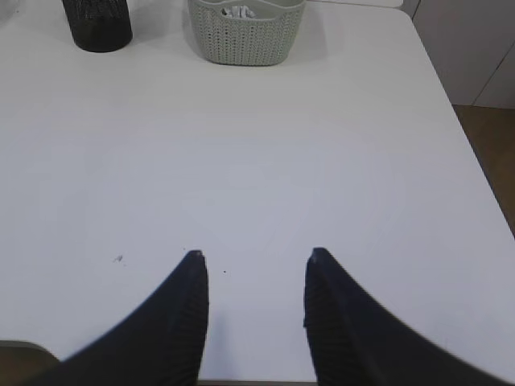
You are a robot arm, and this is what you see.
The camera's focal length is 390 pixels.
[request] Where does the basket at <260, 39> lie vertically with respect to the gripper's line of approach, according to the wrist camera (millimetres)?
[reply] 24 mm up
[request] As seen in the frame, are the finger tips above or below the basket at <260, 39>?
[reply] Below
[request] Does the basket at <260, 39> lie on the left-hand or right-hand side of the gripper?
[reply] Right
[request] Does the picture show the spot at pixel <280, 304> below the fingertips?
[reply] Yep
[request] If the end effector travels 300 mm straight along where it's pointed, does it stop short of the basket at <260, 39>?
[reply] Yep
